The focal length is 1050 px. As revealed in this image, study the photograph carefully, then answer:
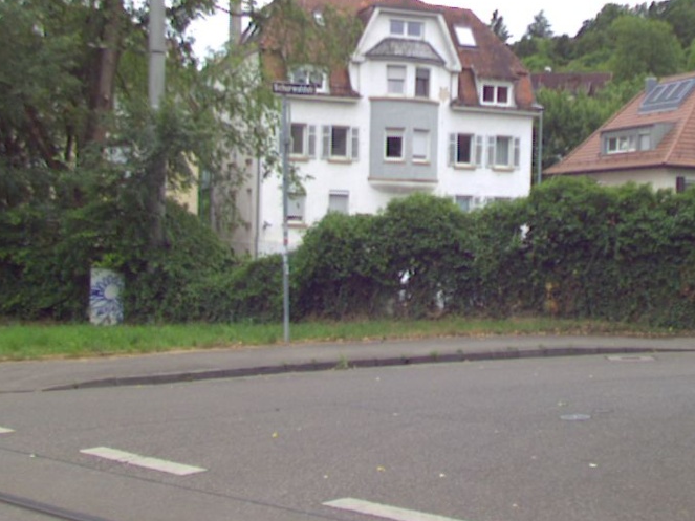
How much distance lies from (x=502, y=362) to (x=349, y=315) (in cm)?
460

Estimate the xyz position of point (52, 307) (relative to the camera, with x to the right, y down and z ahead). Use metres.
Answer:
(-6.35, 0.99, 22.80)

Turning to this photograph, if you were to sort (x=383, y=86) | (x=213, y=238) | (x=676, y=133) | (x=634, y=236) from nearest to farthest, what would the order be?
(x=634, y=236) → (x=213, y=238) → (x=383, y=86) → (x=676, y=133)

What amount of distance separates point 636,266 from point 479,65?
34.7 metres

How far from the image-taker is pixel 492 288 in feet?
65.5

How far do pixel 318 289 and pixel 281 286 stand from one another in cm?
74

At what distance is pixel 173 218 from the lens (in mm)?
22031

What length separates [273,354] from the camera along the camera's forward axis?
16423 millimetres

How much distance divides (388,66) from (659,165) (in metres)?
16.3

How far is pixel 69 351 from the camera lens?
1593 centimetres

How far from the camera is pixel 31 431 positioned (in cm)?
997

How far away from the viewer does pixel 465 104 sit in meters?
51.7

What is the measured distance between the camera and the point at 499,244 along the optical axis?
20.0 m

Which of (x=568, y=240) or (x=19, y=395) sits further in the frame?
(x=568, y=240)

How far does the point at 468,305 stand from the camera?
20.2 metres

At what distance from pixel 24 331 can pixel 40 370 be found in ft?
16.2

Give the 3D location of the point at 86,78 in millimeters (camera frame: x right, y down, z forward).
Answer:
(-6744, -4594, 27332)

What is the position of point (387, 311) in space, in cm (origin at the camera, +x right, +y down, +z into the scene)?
(79, 96, 2021)

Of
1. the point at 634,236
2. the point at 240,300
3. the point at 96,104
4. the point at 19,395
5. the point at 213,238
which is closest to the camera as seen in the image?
the point at 19,395

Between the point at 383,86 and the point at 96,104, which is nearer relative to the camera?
the point at 96,104

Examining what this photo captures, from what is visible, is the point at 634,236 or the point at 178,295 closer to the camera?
the point at 634,236

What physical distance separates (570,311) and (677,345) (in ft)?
7.69

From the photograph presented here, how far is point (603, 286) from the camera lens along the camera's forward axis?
64.7ft
